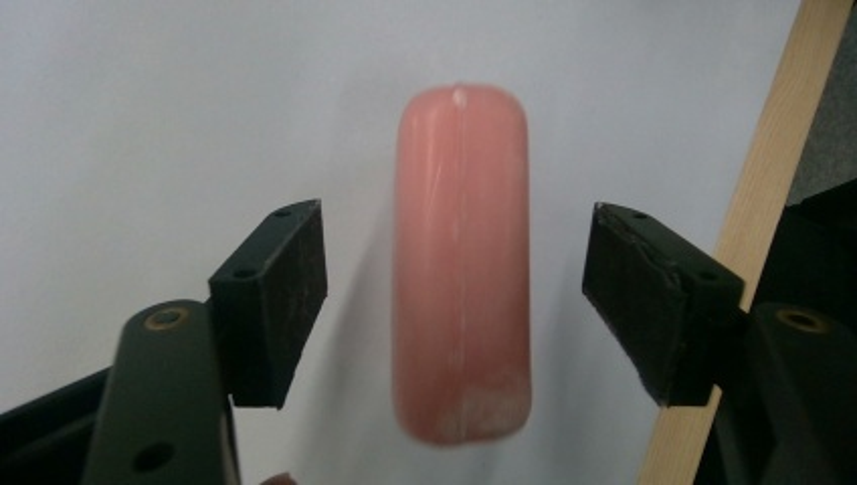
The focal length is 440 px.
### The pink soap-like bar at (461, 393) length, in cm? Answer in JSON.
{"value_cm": 7.5}

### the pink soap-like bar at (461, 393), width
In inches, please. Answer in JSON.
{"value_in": 1.1}

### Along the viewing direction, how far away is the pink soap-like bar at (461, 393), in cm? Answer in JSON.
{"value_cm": 8.8}

